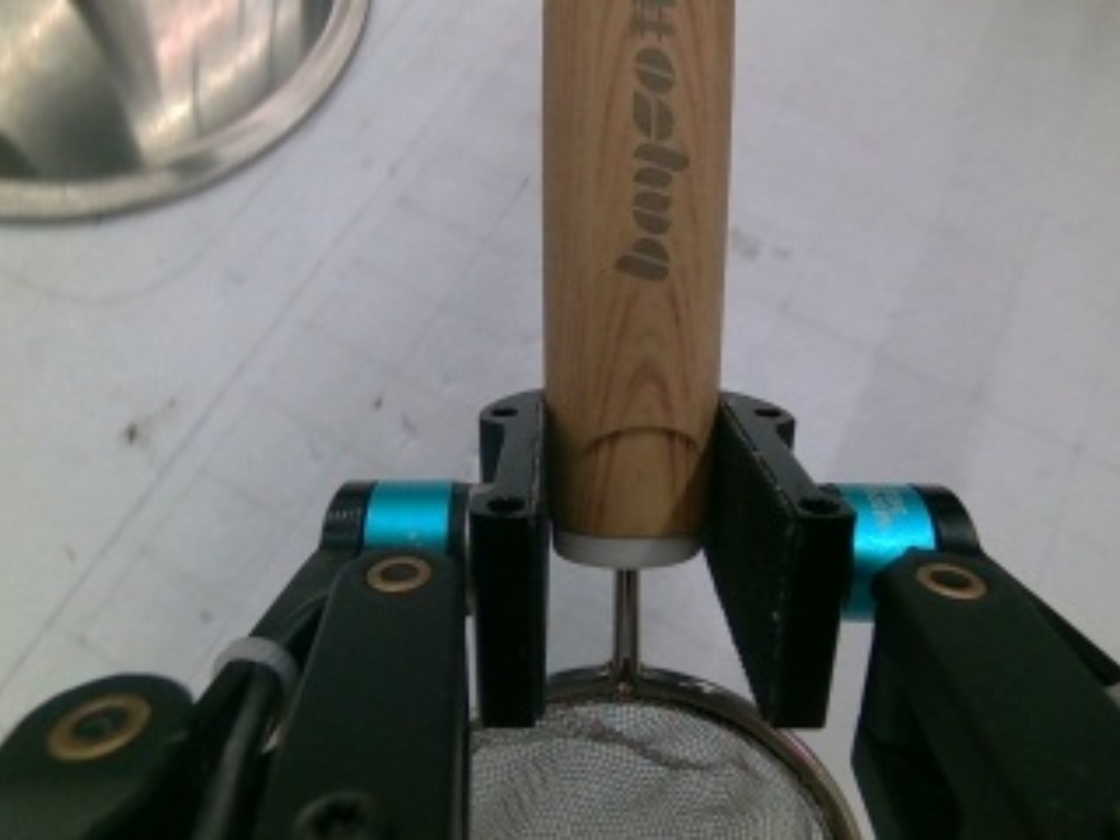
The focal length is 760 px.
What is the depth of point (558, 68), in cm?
8.1
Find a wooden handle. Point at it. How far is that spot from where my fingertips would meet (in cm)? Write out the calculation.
Where the fingertips would meet: at (621, 470), depth ≈ 11.4 cm
Wooden handle: at (635, 120), depth ≈ 7.8 cm
Forward = object depth - fingertip depth = 7.8 - 11.4 = -3.6 cm
Right of the fingertips ≈ -0.1 cm
Down from the fingertips ≈ -3.8 cm
Straight-line distance = √(forward² + right² + down²) = √((-3.6)² + (-0.1)² + (-3.8)²) = 5.2 cm
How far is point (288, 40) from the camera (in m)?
0.201
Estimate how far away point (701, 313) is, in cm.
8.3
